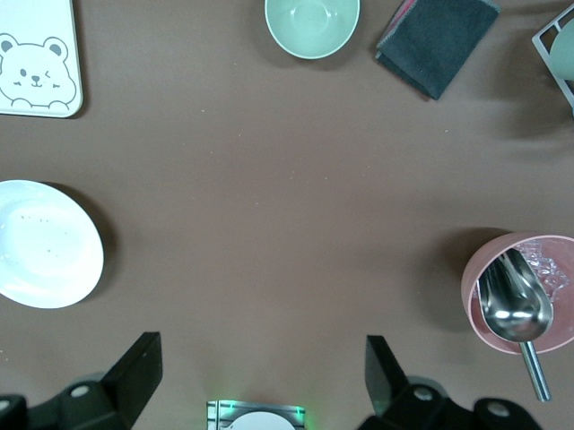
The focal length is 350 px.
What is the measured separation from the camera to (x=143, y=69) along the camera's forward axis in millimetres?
512

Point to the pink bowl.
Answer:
[560,318]

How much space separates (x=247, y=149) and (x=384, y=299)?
1.159 feet

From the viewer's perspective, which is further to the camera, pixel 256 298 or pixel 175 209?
pixel 256 298

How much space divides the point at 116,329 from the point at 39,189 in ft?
0.930

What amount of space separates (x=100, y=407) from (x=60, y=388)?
30.33 inches

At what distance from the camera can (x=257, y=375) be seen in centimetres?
67.1

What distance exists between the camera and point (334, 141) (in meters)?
0.538

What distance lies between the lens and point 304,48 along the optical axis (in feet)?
1.594

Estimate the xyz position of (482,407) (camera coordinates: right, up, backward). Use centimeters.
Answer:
(5.5, -5.4, -9.7)

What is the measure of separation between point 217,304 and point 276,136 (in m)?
0.316

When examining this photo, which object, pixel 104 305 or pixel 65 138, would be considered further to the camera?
pixel 104 305

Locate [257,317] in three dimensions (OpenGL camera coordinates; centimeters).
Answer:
(-5.7, -18.5, -63.3)

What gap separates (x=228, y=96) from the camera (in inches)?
20.53

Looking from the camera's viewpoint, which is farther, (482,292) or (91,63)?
(482,292)

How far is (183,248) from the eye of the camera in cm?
59.5

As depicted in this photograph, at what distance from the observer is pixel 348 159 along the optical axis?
54.6 cm

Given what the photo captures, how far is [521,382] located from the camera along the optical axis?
66.4cm
